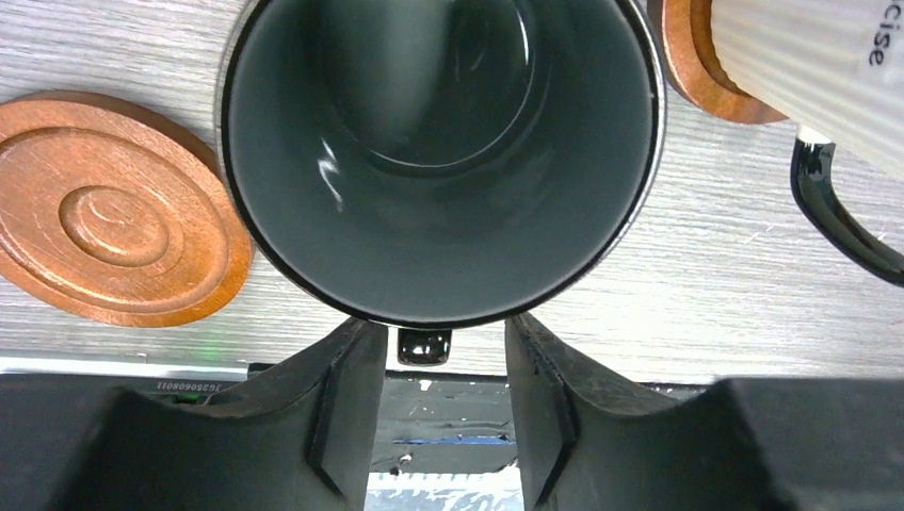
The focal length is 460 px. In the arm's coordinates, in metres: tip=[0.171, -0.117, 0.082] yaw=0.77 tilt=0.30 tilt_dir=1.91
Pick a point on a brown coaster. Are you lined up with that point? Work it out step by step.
Brown coaster: at (127, 245)
Where the gripper would land: (425, 207)
Gap right in the image ≈ -0.130 m
Gap up in the image ≈ -0.008 m
Image right, in the arm's axes = (cos(yaw), sin(yaw)) = (cos(0.77), sin(0.77)) = (0.718, 0.696)
Image up, in the arm's axes = (-sin(yaw), cos(yaw)) = (-0.696, 0.718)
Move = gap right * image right + gap up * image up = -0.130 * (0.718, 0.696) + (-0.008) * (-0.696, 0.718) = (-0.088, -0.096) m
Goal = tip + move = (0.171, -0.117) + (-0.088, -0.096) = (0.083, -0.213) m
Length of the move = sqrt((-0.088)^2 + (-0.096)^2) = 0.130 m
Lined up (within 0.02 m)? 0.130 >= 0.02, so no
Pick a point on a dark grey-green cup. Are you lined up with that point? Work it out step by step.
Dark grey-green cup: at (440, 132)
Where the gripper would land: (425, 207)
Gap right in the image ≈ 0.001 m
Gap up in the image ≈ 0.054 m
Image right, in the arm's axes = (cos(yaw), sin(yaw)) = (cos(0.77), sin(0.77)) = (0.718, 0.696)
Image up, in the arm's axes = (-sin(yaw), cos(yaw)) = (-0.696, 0.718)
Move = gap right * image right + gap up * image up = 0.001 * (0.718, 0.696) + 0.054 * (-0.696, 0.718) = (-0.037, 0.039) m
Goal = tip + move = (0.171, -0.117) + (-0.037, 0.039) = (0.134, -0.078) m
Length of the move = sqrt((-0.037)^2 + 0.039^2) = 0.054 m
Lined up (within 0.02 m)? 0.054 >= 0.02, so no
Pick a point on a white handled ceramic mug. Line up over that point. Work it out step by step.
White handled ceramic mug: at (811, 52)
Where the gripper would land: (425, 207)
Gap right in the image ≈ 0.097 m
Gap up in the image ≈ 0.077 m
Image right, in the arm's axes = (cos(yaw), sin(yaw)) = (cos(0.77), sin(0.77)) = (0.718, 0.696)
Image up, in the arm's axes = (-sin(yaw), cos(yaw)) = (-0.696, 0.718)
Move = gap right * image right + gap up * image up = 0.097 * (0.718, 0.696) + 0.077 * (-0.696, 0.718) = (0.016, 0.123) m
Goal = tip + move = (0.171, -0.117) + (0.016, 0.123) = (0.187, 0.006) m
Length of the move = sqrt(0.016^2 + 0.123^2) = 0.124 m
Lined up before the move (within 0.02 m)? 0.124 >= 0.02, so no
